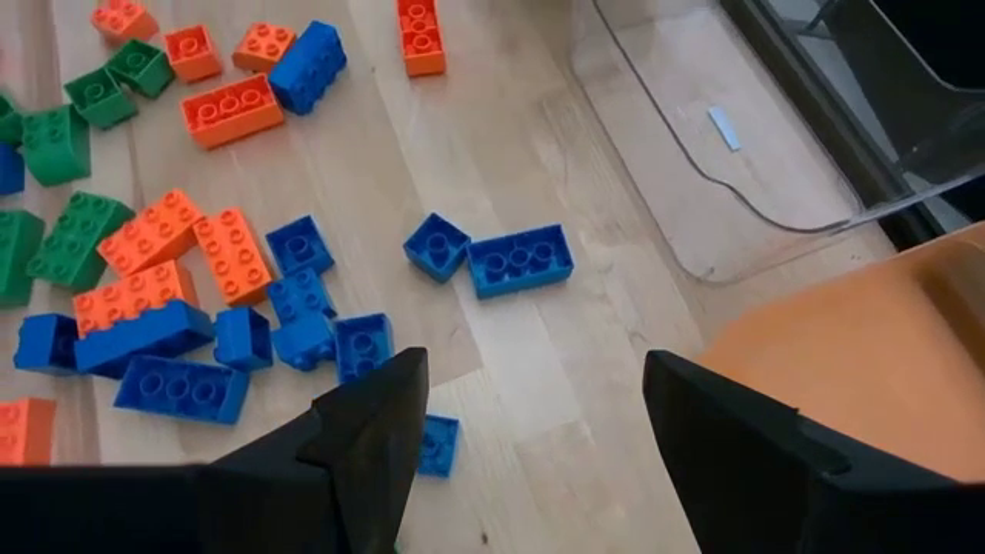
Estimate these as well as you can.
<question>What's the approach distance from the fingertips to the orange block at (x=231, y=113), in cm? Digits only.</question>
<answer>28</answer>
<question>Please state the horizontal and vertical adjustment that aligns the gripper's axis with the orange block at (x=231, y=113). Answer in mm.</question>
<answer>202 left; 42 up</answer>
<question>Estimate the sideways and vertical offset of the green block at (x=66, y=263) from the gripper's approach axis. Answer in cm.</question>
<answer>29 left; 5 down</answer>
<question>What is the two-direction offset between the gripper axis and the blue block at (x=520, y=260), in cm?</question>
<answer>1 right; 5 down</answer>
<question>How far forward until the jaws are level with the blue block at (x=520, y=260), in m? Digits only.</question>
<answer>0.22</answer>
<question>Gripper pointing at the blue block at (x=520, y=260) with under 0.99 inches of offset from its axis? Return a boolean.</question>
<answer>False</answer>
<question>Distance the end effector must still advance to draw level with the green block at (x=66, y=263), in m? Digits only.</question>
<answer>0.21</answer>
